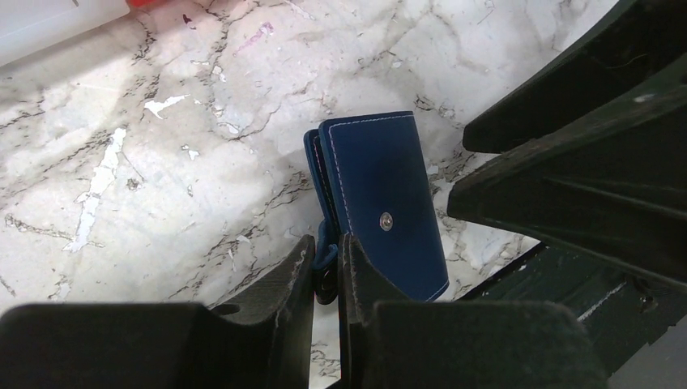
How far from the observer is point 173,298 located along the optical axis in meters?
0.173

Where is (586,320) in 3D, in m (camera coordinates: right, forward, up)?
(0.180, 0.261, -0.092)

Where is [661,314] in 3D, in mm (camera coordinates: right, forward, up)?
(261, 288, -96)

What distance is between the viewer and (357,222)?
156 mm

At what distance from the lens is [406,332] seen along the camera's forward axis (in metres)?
0.032

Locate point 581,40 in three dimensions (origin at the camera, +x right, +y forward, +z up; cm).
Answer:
(9.9, 14.6, 6.7)

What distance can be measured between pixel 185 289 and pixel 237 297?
4.27 inches

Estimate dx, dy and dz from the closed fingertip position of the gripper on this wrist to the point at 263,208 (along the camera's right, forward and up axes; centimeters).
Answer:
(-3.7, 3.7, 1.3)

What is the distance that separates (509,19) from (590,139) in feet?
0.570

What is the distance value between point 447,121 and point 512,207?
108mm

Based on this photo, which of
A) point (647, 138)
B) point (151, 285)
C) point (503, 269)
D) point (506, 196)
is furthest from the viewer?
point (503, 269)

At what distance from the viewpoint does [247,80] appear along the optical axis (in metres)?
0.181

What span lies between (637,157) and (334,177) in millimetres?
103

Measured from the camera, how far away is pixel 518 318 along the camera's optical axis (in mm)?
33

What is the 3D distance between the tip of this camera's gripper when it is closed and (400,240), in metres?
0.040

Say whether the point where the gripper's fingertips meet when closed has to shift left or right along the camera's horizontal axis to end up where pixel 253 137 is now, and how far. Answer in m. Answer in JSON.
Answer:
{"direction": "left", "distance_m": 0.042}

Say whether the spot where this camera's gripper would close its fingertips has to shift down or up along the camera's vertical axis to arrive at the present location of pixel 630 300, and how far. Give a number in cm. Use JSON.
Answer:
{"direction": "down", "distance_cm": 6.2}

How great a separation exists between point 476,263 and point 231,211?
15.8cm

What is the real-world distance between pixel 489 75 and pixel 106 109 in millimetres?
221

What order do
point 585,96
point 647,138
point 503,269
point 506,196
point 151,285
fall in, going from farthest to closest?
point 503,269
point 151,285
point 585,96
point 506,196
point 647,138

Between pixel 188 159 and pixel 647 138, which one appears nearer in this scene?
pixel 647 138

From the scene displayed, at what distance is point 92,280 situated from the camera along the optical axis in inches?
6.35

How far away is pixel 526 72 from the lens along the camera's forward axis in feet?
0.790

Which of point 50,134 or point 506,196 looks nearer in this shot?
point 506,196

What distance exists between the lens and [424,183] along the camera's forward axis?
185 millimetres

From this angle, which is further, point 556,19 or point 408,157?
point 556,19

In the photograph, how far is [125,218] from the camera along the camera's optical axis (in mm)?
165
